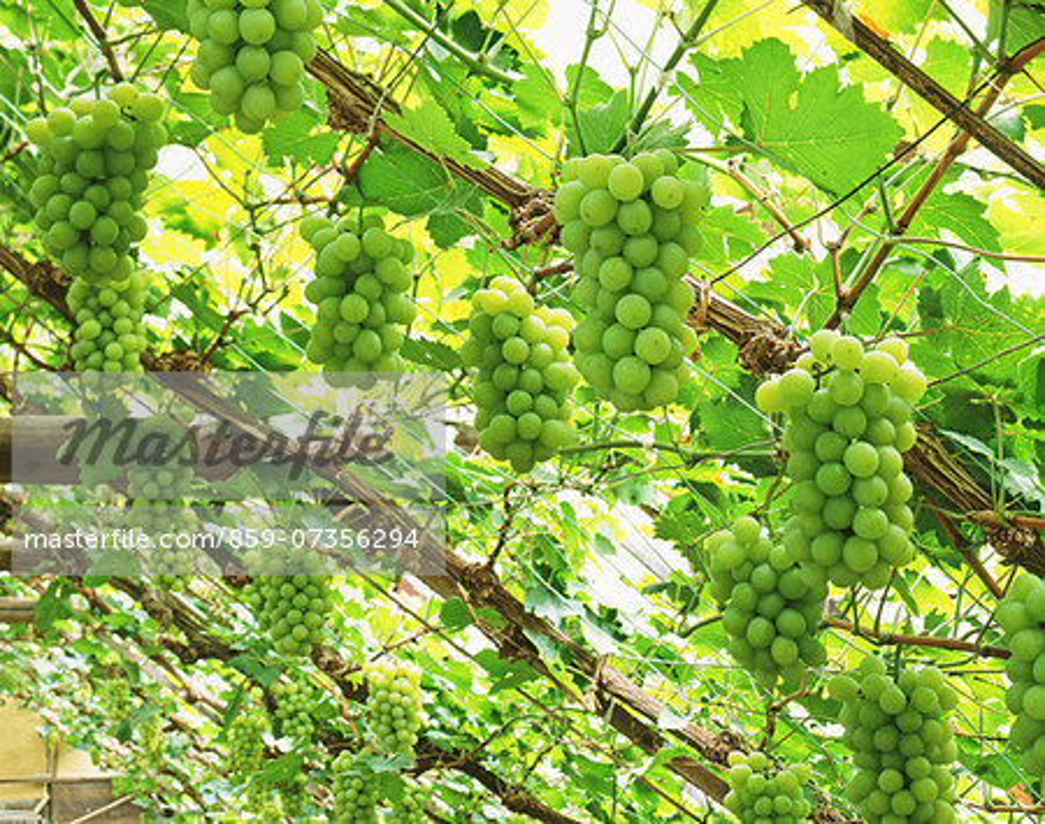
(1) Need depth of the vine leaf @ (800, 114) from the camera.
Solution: 1.1m
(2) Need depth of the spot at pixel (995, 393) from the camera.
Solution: 1.4m
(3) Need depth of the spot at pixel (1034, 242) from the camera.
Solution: 1.4m
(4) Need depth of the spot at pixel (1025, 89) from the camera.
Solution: 1.3m
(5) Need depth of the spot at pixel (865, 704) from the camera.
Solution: 1.3m
